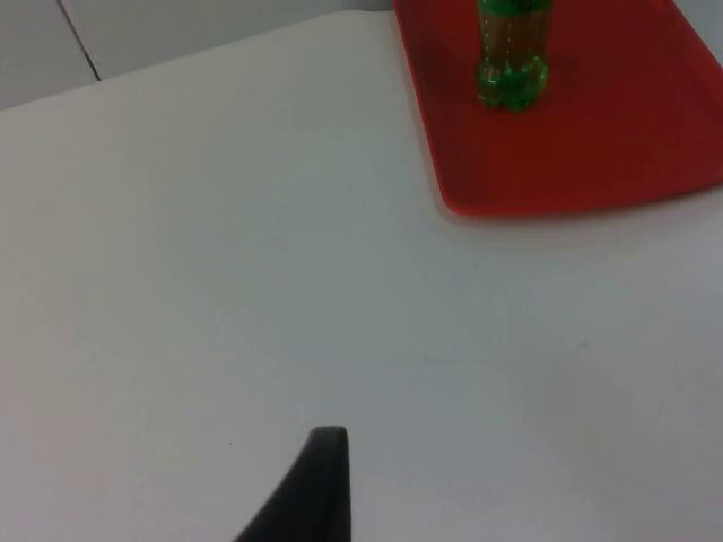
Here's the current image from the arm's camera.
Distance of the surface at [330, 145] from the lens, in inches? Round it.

Around 24 inches

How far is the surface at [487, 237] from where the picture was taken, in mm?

Around 527 millimetres

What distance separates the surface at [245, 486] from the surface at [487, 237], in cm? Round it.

Around 25 centimetres

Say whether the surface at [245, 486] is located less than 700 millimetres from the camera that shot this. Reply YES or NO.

YES

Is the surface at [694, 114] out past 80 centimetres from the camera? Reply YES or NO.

NO

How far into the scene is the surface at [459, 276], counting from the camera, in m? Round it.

Around 0.51 metres

